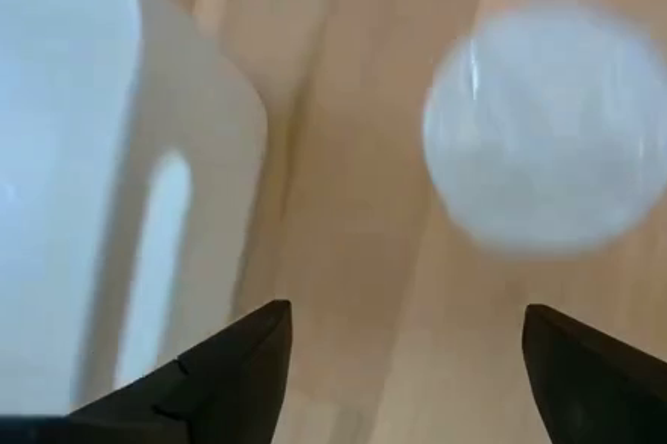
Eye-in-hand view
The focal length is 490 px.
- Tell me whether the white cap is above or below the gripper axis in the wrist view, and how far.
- Up 4.6 cm
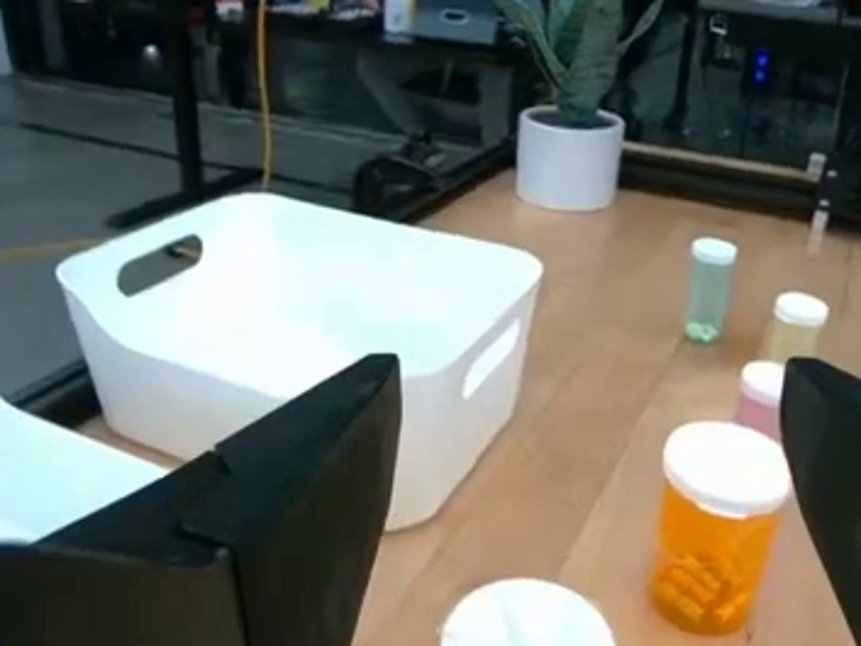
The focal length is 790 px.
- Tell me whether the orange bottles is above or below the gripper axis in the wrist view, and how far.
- Down 11.6 cm
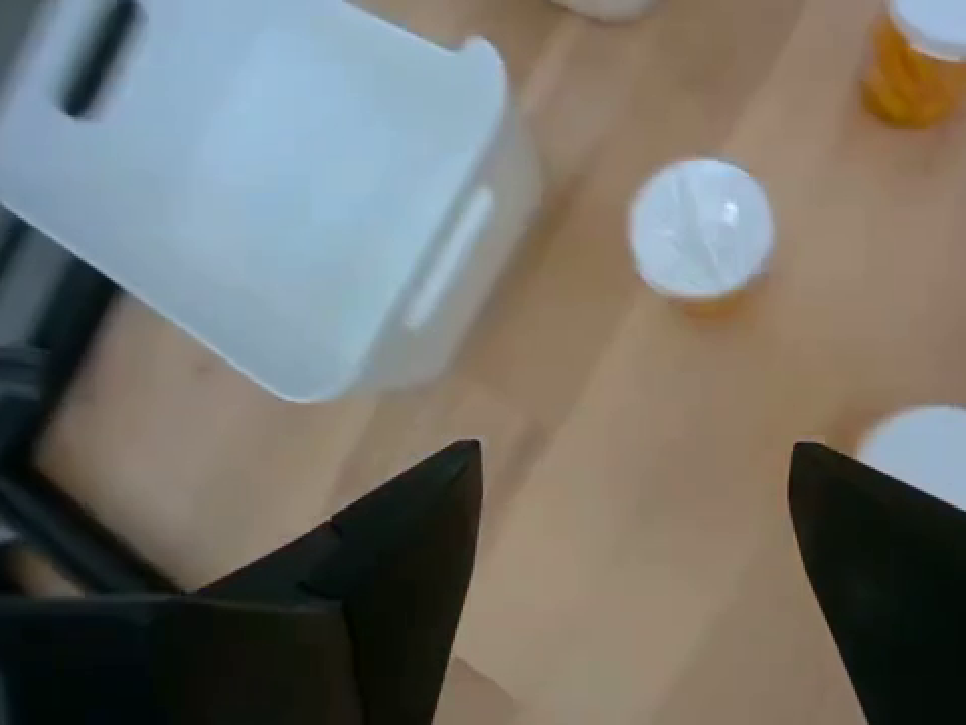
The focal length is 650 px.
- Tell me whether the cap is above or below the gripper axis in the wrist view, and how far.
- Up 2.7 cm
